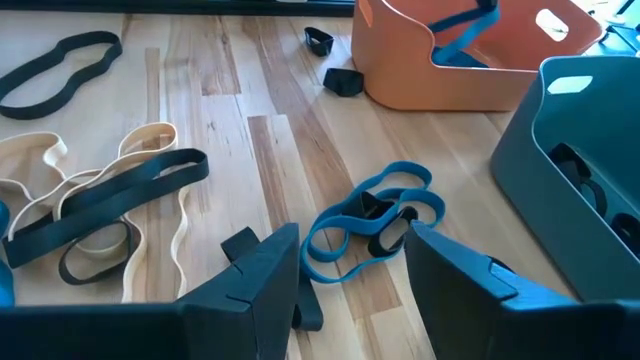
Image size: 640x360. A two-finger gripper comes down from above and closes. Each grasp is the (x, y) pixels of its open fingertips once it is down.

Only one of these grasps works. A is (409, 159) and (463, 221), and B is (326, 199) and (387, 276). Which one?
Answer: B

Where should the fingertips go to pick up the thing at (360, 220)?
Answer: [[318, 204], [401, 264]]

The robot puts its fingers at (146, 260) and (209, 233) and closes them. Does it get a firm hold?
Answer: No

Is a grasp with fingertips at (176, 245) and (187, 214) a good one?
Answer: No

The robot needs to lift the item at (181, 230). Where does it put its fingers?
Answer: [[157, 250], [197, 245]]

